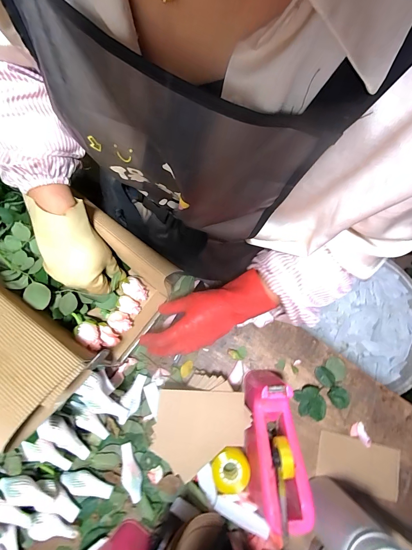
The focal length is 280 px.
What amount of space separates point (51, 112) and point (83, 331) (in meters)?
0.293

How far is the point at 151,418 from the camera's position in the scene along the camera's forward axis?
49.0 centimetres

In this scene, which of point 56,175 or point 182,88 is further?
point 56,175

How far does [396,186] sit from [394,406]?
0.474 m

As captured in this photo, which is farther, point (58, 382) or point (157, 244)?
point (157, 244)

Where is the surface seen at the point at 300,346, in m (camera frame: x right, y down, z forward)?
(0.184, 0.139, 0.544)

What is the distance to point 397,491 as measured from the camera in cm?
47.3

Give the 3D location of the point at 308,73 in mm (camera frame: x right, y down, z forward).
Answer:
(58, -114, 159)

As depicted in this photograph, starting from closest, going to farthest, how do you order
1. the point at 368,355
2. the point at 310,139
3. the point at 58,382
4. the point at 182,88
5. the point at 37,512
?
the point at 182,88
the point at 310,139
the point at 58,382
the point at 37,512
the point at 368,355

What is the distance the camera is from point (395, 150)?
197mm

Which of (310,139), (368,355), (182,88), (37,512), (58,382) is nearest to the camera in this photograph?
(182,88)

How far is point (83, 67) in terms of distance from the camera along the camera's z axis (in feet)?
0.637

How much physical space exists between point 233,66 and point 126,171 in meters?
0.133

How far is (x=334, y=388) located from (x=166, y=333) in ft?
1.103

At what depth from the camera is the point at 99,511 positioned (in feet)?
1.506

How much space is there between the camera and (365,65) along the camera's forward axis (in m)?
0.139

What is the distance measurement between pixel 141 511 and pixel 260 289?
1.322 ft

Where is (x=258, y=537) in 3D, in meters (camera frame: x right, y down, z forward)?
(0.080, 0.403, 0.431)

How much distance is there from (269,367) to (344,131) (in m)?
0.439

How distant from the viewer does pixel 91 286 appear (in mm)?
407

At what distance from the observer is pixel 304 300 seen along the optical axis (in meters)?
0.367

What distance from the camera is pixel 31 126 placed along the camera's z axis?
0.332m

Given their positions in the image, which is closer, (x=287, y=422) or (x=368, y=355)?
(x=287, y=422)
